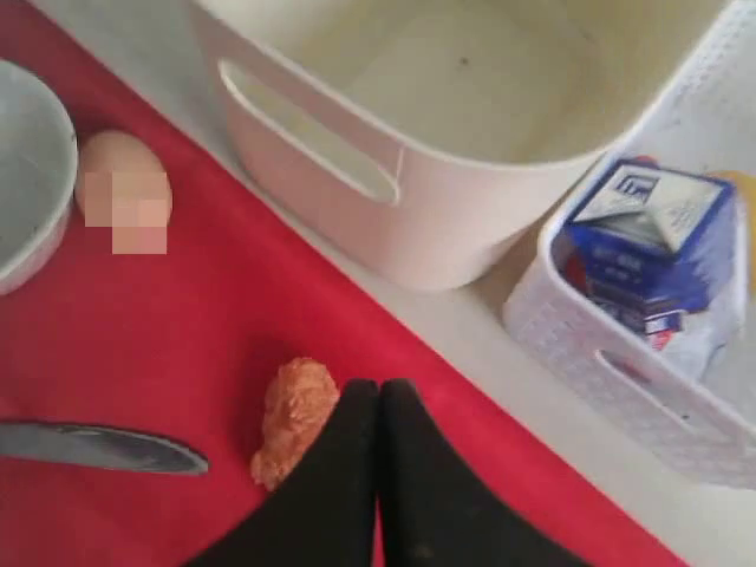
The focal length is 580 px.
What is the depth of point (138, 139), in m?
0.286
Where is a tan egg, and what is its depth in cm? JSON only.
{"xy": [122, 183], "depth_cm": 26.4}
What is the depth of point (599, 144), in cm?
16.8
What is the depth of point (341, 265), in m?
0.293
